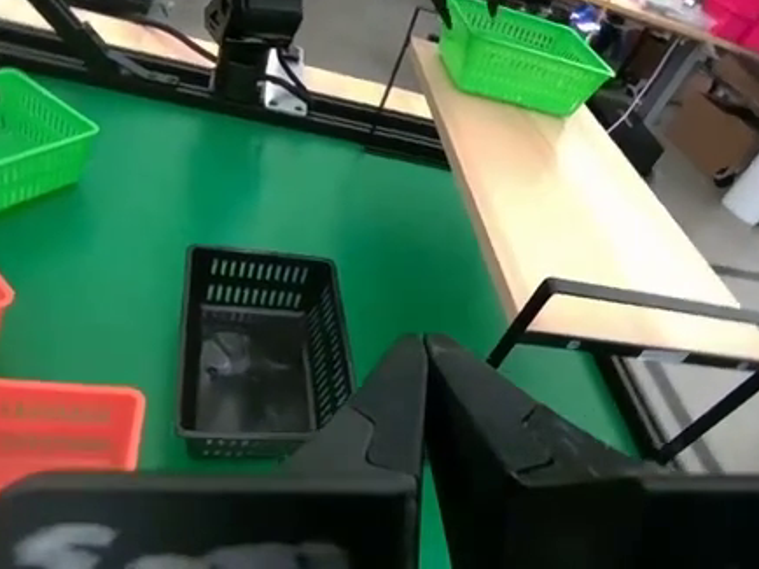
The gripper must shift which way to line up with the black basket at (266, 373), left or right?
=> left
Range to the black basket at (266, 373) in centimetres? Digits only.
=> 40.4
